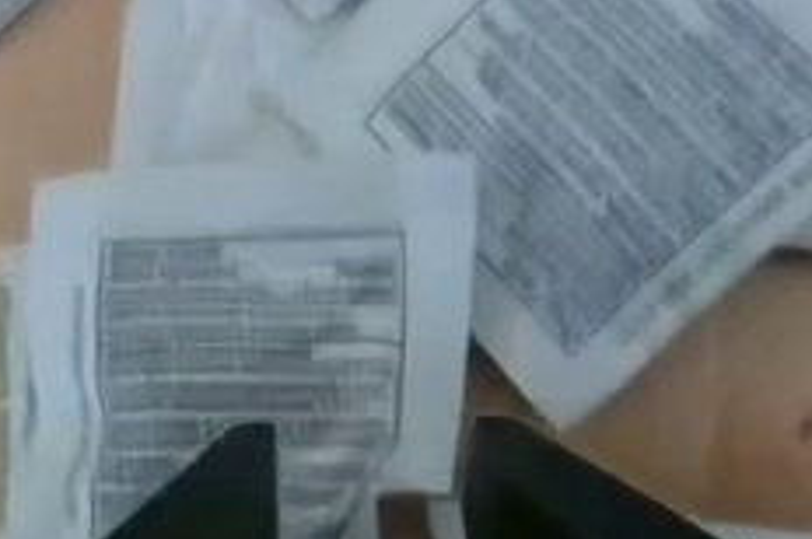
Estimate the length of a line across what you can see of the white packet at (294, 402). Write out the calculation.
Physical size ≈ 5.1 cm
Opposite edges: (8, 390), (459, 410)
Apparent size = √((459 - 8)² + (410 - 390)²) = 451 px
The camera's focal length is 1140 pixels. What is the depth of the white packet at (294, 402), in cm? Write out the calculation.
Depth = focal length × physical size / apparent size = 1140 × 5.1 / 451 = 12.9 cm
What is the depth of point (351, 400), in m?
0.119
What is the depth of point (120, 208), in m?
0.126
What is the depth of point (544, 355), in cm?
11.6
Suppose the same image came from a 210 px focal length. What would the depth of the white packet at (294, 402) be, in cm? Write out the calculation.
Depth = focal length × physical size / apparent size = 210 × 5.1 / 451 = 2.4 cm
